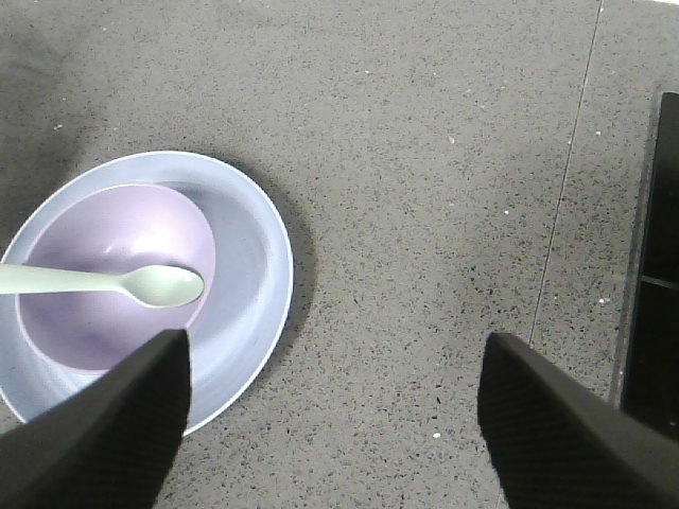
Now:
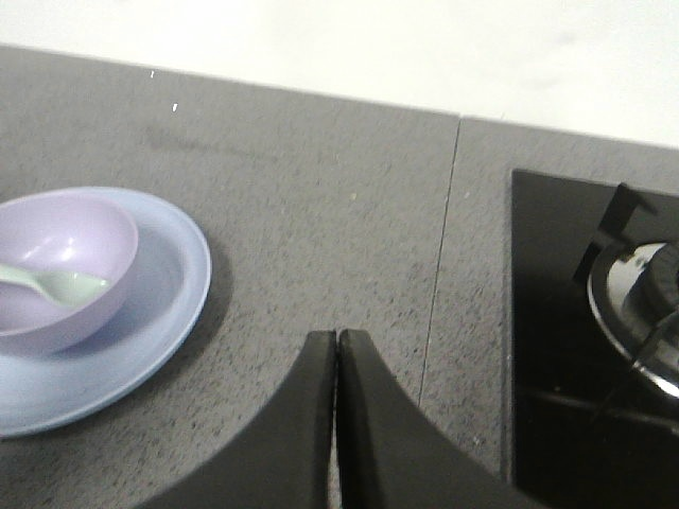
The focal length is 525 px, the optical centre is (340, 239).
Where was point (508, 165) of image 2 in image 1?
[658, 84]
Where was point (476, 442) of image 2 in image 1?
hidden
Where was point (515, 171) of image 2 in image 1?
[666, 95]
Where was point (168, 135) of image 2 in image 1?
[236, 45]
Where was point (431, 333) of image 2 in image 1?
[534, 340]
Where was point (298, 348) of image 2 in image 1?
[386, 352]
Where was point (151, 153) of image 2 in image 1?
[220, 75]
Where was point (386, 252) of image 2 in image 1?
[488, 225]
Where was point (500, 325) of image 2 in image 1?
[617, 331]
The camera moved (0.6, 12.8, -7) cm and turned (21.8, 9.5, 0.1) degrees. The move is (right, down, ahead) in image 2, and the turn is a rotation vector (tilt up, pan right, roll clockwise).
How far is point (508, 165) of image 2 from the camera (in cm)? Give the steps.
In image 1: (658, 84)
Lens distortion: small
Corrected for the turn = (658, 84) rotated by (-21.8, -9.5, -0.1) degrees = (540, 292)
Parallax in y = 292 - 165 = 127 px
Pixels from centre = 292 - 239 = 53 px
Depth = (focal length * move down - pixels from centre * move ahead) / parallax = (525 * 12.8 - 53 * (-7)) / 127 = (6720 - (-371)) / 127 = 7091 / 127 = 55.8 cm
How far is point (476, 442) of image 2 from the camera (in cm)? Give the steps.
In image 1: hidden, so can't triangulate
Depth: about 32.7 cm
